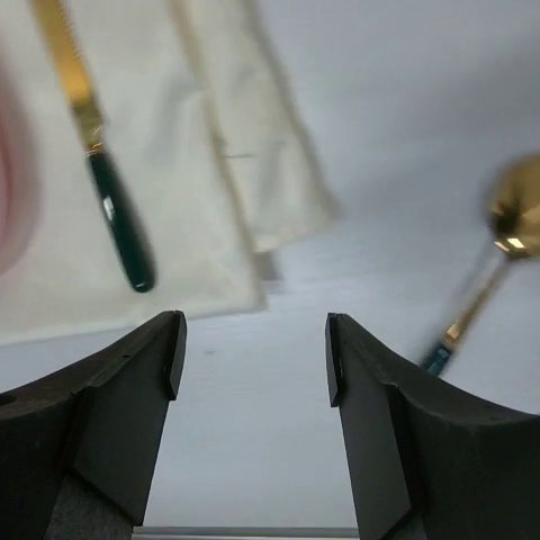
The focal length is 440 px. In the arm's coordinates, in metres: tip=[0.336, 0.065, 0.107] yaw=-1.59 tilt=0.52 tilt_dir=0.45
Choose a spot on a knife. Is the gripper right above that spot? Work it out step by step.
Knife: at (54, 23)
Going straight down, the gripper lands at: (305, 234)
Error right in the picture ≈ -0.127 m
Error up in the picture ≈ 0.101 m
Picture right, in the arm's axes = (cos(yaw), sin(yaw)) = (cos(-1.59), sin(-1.59)) = (-0.019, -1.000)
Picture up, in the arm's axes = (-sin(yaw), cos(yaw)) = (1.000, -0.019)
Move = error right × picture right + error up × picture up = -0.127 × (-0.019, -1.000) + 0.101 × (1.000, -0.019) = (0.103, 0.125) m
Target = tip + move = (0.336, 0.065) + (0.103, 0.125) = (0.439, 0.190) m
Distance to move = √(0.103² + 0.125²) = 0.162 m
Lined up (within 0.02 m)? 0.162 ≥ 0.02, so no
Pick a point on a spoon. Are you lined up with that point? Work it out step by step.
Spoon: at (539, 197)
Going straight down, the gripper lands at: (305, 234)
Error right in the picture ≈ 0.106 m
Error up in the picture ≈ 0.027 m
Picture right, in the arm's axes = (cos(yaw), sin(yaw)) = (cos(-1.59), sin(-1.59)) = (-0.019, -1.000)
Picture up, in the arm's axes = (-sin(yaw), cos(yaw)) = (1.000, -0.019)
Move = error right × picture right + error up × picture up = 0.106 × (-0.019, -1.000) + 0.027 × (1.000, -0.019) = (0.025, -0.107) m
Target = tip + move = (0.336, 0.065) + (0.025, -0.107) = (0.361, -0.042) m
Distance to move = √(0.025² + (-0.107)²) = 0.110 m
Lined up (within 0.02 m)? 0.110 ≥ 0.02, so no
